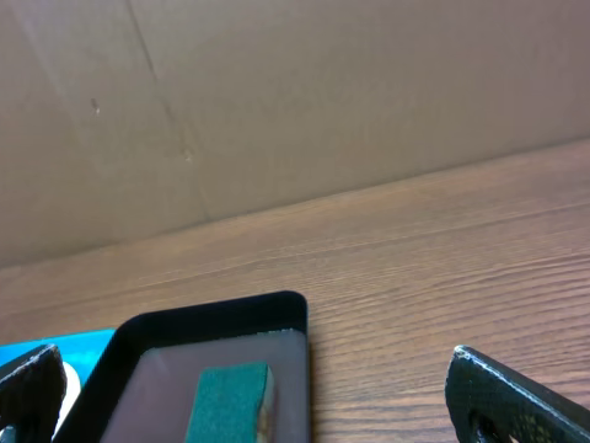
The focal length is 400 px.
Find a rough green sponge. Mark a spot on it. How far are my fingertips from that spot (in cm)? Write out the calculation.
Where the fingertips would meet: pixel (252, 366), depth ≈ 9.5 cm
Rough green sponge: pixel (234, 400), depth ≈ 28.2 cm
Forward = object depth - fingertip depth = 28.2 - 9.5 = 18.7 cm
Right of the fingertips ≈ -1.3 cm
Down from the fingertips ≈ 9.3 cm
Distance = √(forward² + right² + down²) = √(18.7² + (-1.3)² + 9.3²) = 20.9 cm
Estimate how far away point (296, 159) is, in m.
0.602
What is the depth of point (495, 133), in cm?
56.1
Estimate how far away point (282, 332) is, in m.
0.369
